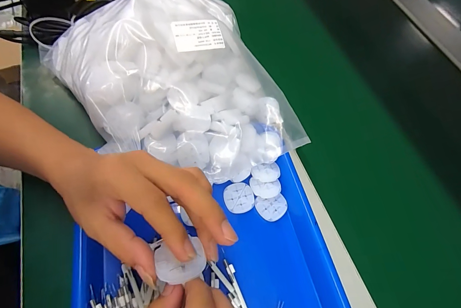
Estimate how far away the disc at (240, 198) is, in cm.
31.4
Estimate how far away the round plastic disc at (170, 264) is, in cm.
18.4
